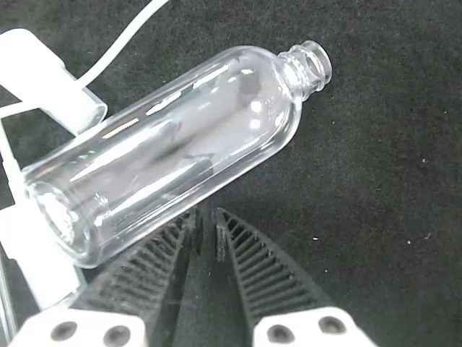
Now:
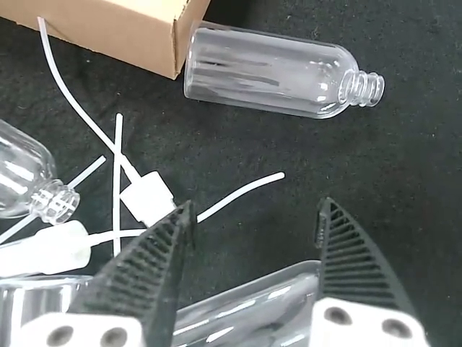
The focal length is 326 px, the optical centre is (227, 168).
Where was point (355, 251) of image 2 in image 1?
on the gripper
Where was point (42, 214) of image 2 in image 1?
out of view
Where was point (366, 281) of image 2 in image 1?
on the gripper
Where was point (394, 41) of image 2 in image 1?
out of view
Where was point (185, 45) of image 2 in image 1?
out of view
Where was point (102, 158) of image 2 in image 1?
out of view
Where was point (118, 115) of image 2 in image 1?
out of view
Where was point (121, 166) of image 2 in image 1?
out of view
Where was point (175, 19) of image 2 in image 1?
out of view
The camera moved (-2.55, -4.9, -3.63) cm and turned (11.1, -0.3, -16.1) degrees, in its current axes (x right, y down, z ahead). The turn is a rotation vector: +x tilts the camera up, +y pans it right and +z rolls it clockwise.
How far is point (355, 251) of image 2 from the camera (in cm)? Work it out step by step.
Same point in image 1: it moves with the camera, so can't triangulate
Depth by eye ≈ 10.1 cm
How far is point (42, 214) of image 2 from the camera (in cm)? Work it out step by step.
Same point in image 1: out of view, so can't triangulate
Depth by eye ≈ 15.5 cm
